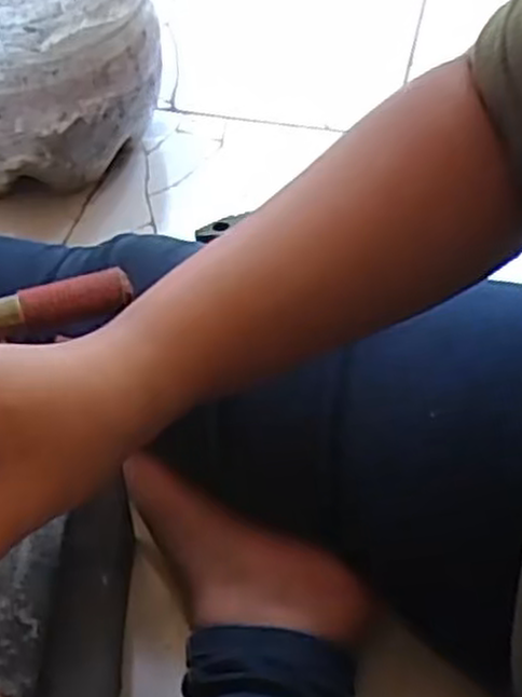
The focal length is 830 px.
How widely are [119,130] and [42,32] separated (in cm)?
11.8

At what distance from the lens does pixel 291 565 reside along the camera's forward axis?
0.468 meters

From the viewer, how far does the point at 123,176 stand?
76.0cm

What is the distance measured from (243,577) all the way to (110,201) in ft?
1.304

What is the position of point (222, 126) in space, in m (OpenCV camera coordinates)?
(-0.040, -0.215, 0.794)

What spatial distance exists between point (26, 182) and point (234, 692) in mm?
468

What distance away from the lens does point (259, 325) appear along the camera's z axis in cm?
29.4

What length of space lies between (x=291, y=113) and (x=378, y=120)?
2.147 metres

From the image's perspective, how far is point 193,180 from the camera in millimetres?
763

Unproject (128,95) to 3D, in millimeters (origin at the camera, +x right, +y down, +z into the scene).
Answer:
(-113, -214, 680)

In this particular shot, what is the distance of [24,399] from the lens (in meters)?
0.242

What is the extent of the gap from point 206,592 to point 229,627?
0.024 metres

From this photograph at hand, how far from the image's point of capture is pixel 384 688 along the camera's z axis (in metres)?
0.471

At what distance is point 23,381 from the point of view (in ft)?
0.802

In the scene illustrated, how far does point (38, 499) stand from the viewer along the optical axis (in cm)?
24.8

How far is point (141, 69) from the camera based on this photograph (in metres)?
0.695

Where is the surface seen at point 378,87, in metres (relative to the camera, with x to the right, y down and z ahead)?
(0.354, -0.825, 2.663)
